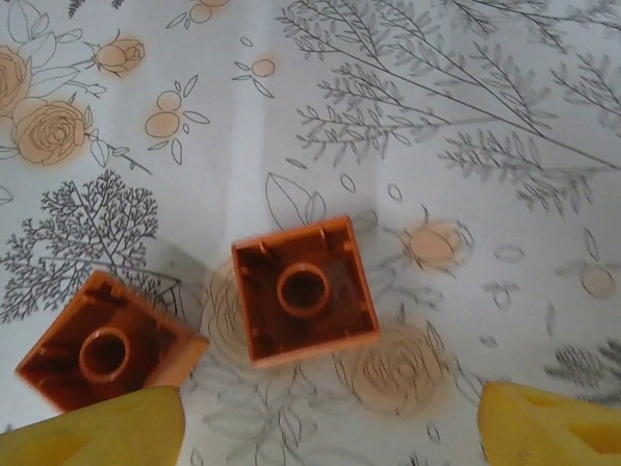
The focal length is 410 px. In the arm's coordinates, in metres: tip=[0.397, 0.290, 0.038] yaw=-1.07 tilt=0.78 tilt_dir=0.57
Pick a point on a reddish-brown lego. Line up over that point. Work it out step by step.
Reddish-brown lego: pixel (306, 301)
Spot straight below the gripper: (336, 402)
Gap right in the picture ~ -0.006 m
Gap up in the picture ~ 0.026 m
Picture right, in the arm's axes = (cos(yaw), sin(yaw)) = (cos(-1.07), sin(-1.07)) = (0.480, -0.877)
Picture up, in the arm's axes = (-sin(yaw), cos(yaw)) = (0.877, 0.480)
Move = gap right * picture right + gap up * picture up = -0.006 * (0.480, -0.877) + 0.026 * (0.877, 0.480) = (0.020, 0.018) m
Target = tip + move = (0.397, 0.290) + (0.020, 0.018) = (0.417, 0.308) m
Distance to move = sqrt(0.020**2 + 0.018**2) = 0.027 m
Lined up already (within 0.02 m)? 0.027 >= 0.02, so no
